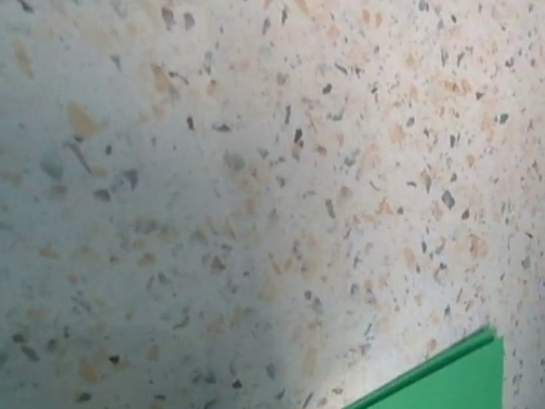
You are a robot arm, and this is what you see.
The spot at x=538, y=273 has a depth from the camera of fifteen centimetres.
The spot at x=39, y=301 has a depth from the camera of seven centimetres.
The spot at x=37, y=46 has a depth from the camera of seven centimetres.
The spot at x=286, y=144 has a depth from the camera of ten centimetres.
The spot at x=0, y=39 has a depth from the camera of seven centimetres.
